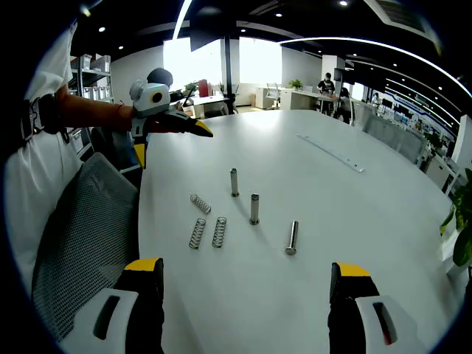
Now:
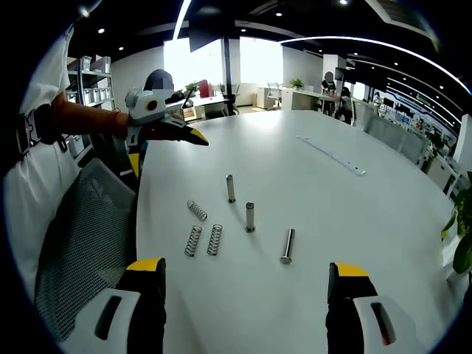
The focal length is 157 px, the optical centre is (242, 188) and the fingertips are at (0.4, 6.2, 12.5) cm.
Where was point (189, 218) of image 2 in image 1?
[193, 211]
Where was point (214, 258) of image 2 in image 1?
[219, 250]
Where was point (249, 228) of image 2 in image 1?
[253, 220]
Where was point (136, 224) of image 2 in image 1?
[138, 219]
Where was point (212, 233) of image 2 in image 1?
[216, 225]
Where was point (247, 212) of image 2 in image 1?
[252, 203]
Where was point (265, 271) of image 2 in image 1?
[269, 262]
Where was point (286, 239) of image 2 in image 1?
[290, 231]
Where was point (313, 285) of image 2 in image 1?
[317, 277]
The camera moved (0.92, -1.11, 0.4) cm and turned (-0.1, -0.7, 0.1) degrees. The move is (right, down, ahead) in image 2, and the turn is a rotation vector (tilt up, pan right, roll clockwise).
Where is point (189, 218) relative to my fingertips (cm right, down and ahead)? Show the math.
Match in image 1: (193, 211)
Lens distortion: small
Without the rotation = (193, 211) rotated by (0.1, 0.7, -0.1) degrees = (195, 211)
Shift in y = 211 - 218 = -7 px, too small to triangulate
Estimated depth ≈ 27.5 cm
Right of the camera ≈ -9.8 cm
Down from the camera ≈ 5.6 cm
Offset = (right, down, depth) - fingertips = (-9.8, 5.6, 27.5) - (0.4, 6.2, 12.5) = (-10.2, -0.6, 15.0) cm
Between the fingers? no
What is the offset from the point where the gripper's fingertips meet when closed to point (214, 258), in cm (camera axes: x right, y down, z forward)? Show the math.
Match in image 1: (219, 250)
Lens distortion: small
Without the rotation = (219, 250) rotated by (0.1, 0.7, -0.1) degrees = (221, 250)
Shift in y = 250 - 258 = -8 px, too small to triangulate
Estimated depth ≈ 21.5 cm
Right of the camera ≈ -4.2 cm
Down from the camera ≈ 10.5 cm
Offset = (right, down, depth) - fingertips = (-4.2, 10.5, 21.5) - (0.4, 6.2, 12.5) = (-4.6, 4.3, 9.0) cm
Between the fingers? no
